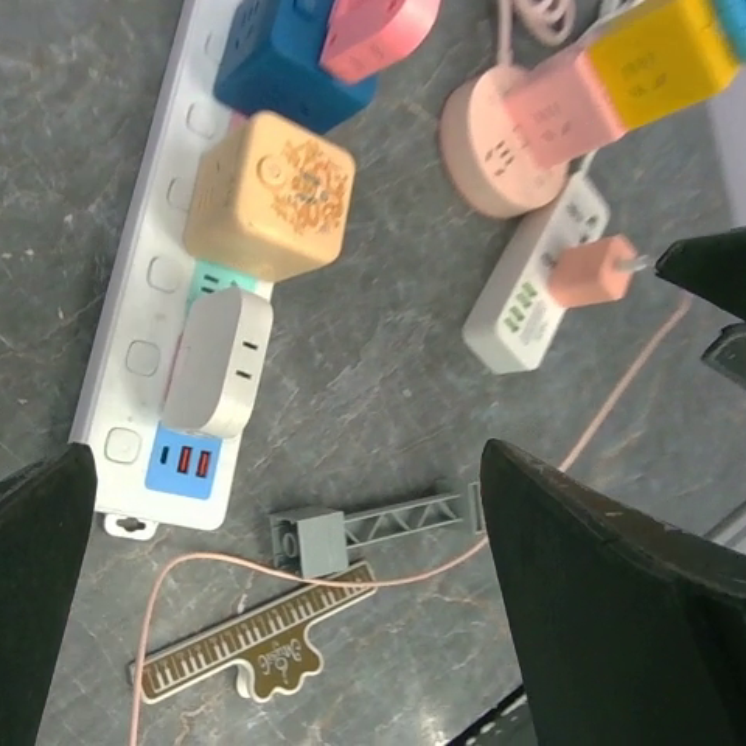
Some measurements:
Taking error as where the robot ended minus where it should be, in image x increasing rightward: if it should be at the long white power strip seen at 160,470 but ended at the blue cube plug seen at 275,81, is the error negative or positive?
positive

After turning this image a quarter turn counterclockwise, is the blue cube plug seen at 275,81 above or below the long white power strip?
above

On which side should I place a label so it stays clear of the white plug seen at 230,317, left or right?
right

